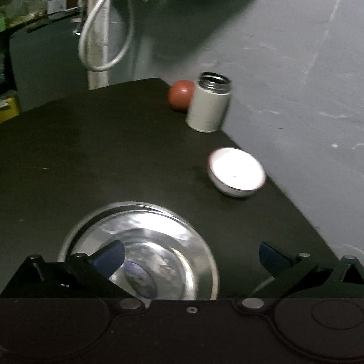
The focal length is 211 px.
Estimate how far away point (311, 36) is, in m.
0.194
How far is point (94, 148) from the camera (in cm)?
32.2
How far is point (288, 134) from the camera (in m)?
0.305
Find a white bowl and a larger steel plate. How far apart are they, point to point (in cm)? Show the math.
White bowl: pixel (236, 171), depth ≈ 33.9 cm
Larger steel plate: pixel (139, 252), depth ≈ 23.8 cm
Difference across the image ≈ 17.1 cm
Depth difference = 33.9 - 23.8 = 10.1 cm
Straight-line distance = sqrt(difference across the image^2 + depth difference^2) = sqrt(17.1^2 + 10.1^2) = 19.9 cm
